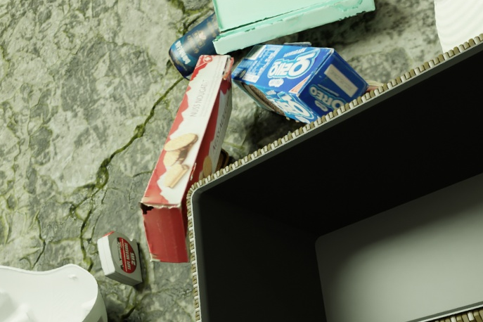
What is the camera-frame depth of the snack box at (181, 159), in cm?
66.7
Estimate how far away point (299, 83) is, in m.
0.659
